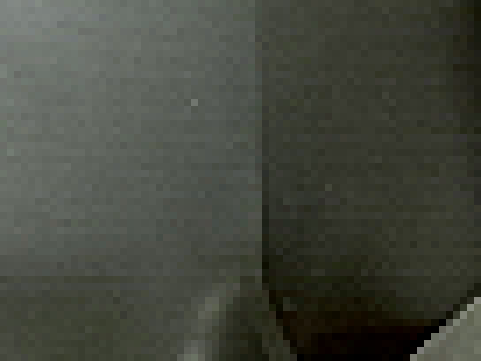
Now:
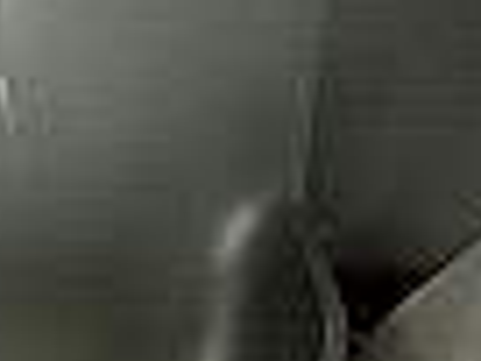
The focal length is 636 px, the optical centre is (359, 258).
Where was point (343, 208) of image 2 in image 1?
[305, 277]
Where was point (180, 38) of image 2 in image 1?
[109, 145]
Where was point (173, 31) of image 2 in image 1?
[101, 140]
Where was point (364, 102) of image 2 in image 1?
[315, 165]
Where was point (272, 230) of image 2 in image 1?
[230, 327]
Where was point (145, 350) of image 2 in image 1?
out of view
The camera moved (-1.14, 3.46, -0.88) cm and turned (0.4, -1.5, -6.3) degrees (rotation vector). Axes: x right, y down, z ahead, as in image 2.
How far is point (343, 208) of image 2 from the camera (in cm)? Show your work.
Same point in image 1: (305, 277)
Lens distortion: small
With the camera's turn undone = (305, 277) rotated by (-0.4, 1.5, 6.3) degrees = (320, 276)
Parallax in y = 276 - 208 = 68 px
Pixels from centre = 276 - 258 = 18 px
Depth = (focal length * move down - pixels from centre * move ahead) / parallax = (636 * 3.46 - 18 * (-0.88)) / 68 = (2200.56 - (-15.84)) / 68 = 2216.4 / 68 = 32.6 cm
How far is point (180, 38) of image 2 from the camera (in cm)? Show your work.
Same point in image 1: (109, 145)
Lens distortion: small
With the camera's turn undone = (109, 145) rotated by (-0.4, 1.5, 6.3) degrees = (142, 125)
Parallax in y = 125 - 38 = 87 px
Pixels from centre = 125 - 258 = -133 px
Depth = (focal length * move down - pixels from centre * move ahead) / parallax = (636 * 3.46 - (-133) * (-0.88)) / 87 = (2200.56 - 117.04) / 87 = 2083.52 / 87 = 23.9 cm
